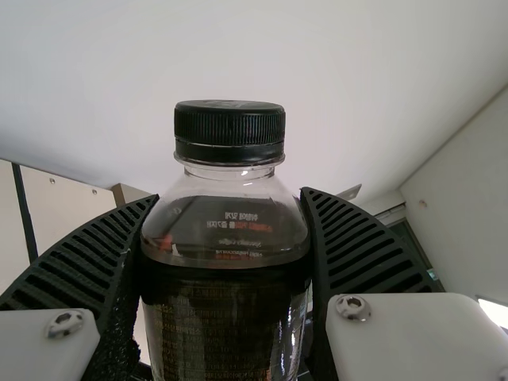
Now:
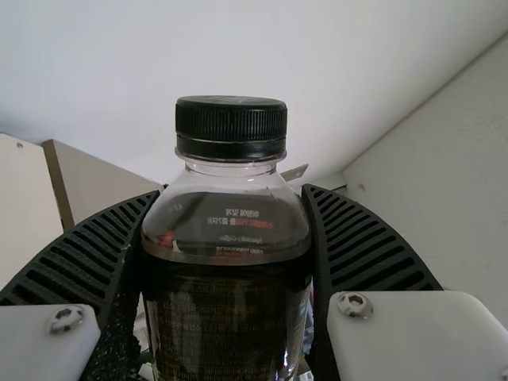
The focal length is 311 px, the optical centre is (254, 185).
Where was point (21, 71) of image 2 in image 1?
[94, 127]
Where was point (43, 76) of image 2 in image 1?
[111, 129]
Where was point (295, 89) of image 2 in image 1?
[341, 112]
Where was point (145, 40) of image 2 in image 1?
[196, 86]
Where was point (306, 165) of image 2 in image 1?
[360, 185]
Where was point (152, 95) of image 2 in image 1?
hidden
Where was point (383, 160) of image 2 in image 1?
[444, 173]
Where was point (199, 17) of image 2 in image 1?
[243, 60]
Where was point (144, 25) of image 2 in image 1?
[194, 74]
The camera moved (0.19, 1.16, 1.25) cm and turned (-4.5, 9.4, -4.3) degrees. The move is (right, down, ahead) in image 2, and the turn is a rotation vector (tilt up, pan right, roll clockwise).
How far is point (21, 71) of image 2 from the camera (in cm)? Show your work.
In image 1: (94, 127)
Lens distortion: small
With the camera's turn undone = (94, 127) rotated by (4.5, -9.4, 4.3) degrees = (25, 78)
Parallax in y = 78 - 71 = 7 px, too small to triangulate
Depth by eye ≈ 58.0 cm
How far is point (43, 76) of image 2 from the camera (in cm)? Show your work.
In image 1: (111, 129)
Lens distortion: small
With the camera's turn undone = (111, 129) rotated by (4.5, -9.4, 4.3) degrees = (46, 83)
Parallax in y = 83 - 76 = 7 px, too small to triangulate
Depth by eye ≈ 61.0 cm
